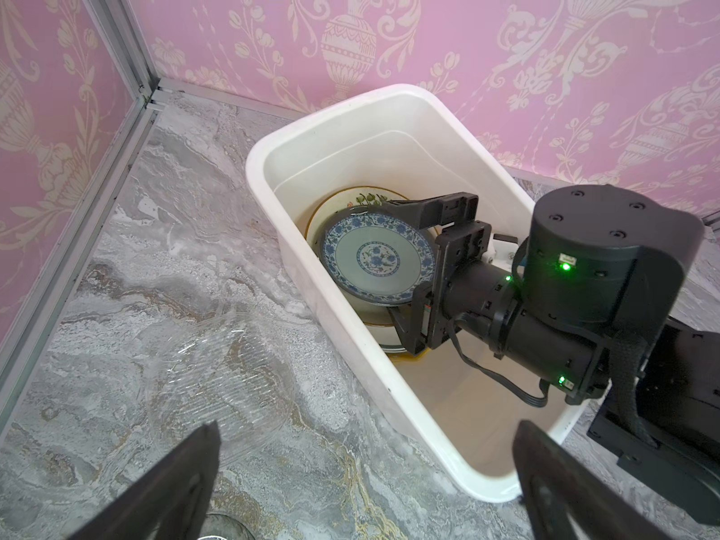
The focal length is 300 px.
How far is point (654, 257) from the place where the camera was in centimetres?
12.9

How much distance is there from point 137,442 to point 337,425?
0.679 feet

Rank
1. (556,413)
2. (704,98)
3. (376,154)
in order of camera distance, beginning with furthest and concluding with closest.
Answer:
(704,98), (376,154), (556,413)

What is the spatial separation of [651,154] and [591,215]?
1.988ft

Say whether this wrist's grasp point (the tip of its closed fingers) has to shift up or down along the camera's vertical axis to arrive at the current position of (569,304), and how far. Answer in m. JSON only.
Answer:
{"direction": "up", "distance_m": 0.032}

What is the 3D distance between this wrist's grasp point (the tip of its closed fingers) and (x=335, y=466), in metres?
0.298

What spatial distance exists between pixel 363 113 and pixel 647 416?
1.031ft

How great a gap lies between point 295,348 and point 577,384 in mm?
294

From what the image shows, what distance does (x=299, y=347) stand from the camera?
38.5 centimetres

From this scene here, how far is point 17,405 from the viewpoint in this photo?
0.311 m

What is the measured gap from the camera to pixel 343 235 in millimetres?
387

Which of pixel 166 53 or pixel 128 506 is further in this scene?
pixel 166 53

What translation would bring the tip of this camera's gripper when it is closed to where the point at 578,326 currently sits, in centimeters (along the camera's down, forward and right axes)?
(-2.0, 7.2, 12.1)

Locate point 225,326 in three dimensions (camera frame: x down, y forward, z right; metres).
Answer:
(0.065, 0.376, -0.164)

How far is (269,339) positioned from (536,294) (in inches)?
12.01

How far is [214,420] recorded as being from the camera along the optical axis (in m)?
0.339

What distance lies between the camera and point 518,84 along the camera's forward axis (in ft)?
1.515

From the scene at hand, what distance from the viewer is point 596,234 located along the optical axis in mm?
141

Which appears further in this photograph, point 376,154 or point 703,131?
point 703,131

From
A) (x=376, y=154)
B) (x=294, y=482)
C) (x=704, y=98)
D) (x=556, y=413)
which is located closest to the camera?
(x=556, y=413)

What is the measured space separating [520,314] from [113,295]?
1.410ft

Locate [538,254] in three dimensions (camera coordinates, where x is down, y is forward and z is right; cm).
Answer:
(-0.8, 16.2, 9.7)

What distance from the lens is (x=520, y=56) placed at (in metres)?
0.427

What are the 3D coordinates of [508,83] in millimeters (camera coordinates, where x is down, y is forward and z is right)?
(-271, 462, 231)

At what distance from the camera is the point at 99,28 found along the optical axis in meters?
0.419

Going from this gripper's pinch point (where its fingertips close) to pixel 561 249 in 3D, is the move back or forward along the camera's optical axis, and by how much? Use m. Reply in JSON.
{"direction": "forward", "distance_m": 0.053}

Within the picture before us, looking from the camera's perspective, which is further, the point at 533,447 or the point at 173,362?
the point at 173,362
